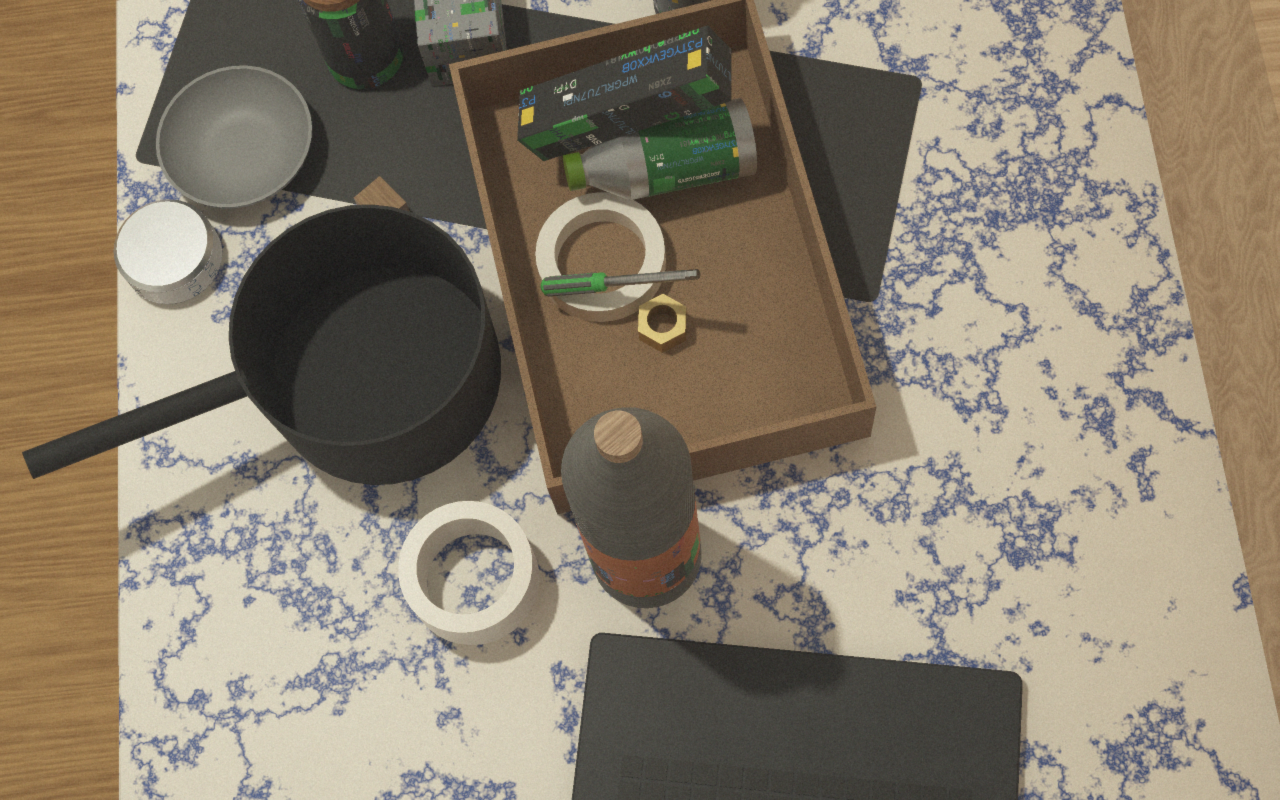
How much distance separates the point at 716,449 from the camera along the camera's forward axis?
1379 mm

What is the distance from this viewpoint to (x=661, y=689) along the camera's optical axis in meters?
1.377

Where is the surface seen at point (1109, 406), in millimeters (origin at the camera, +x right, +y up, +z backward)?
(378, -5, -1441)

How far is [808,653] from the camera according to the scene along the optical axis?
138.0cm

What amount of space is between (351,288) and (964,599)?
0.567 metres

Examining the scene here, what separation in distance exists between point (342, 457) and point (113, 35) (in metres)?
1.565

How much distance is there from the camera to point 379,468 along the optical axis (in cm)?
141.1

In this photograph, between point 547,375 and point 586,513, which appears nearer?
point 586,513

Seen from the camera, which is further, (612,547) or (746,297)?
(746,297)

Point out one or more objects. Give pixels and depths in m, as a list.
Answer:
- pot (343, 352): 1.494 m
- bowl (234, 137): 1.565 m

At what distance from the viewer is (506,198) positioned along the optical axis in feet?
5.022

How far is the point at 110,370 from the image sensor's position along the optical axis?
8.313ft

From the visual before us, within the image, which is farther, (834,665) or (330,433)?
(330,433)

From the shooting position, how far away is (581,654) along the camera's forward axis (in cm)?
140.2

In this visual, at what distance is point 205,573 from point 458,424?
242mm

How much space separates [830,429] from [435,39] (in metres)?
0.470

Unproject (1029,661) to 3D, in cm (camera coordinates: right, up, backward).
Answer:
(30.0, -20.1, -137.9)

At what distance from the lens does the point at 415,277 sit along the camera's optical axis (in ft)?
4.960
